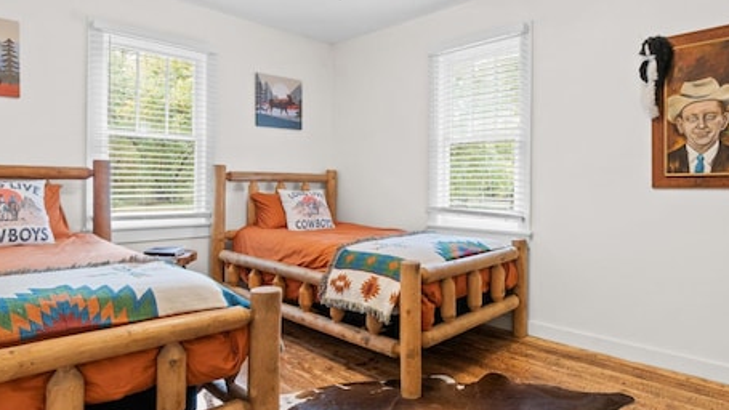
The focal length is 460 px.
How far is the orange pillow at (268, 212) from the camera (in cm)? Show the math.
Opposite edges: (268, 192), (268, 228)
Physical size: about 28.7 cm
Apparent size = 228 - 192 = 36 px
Distance from the camera = focal length * physical size / apparent size = 460 * 28.7 / 36 = 366.7 cm
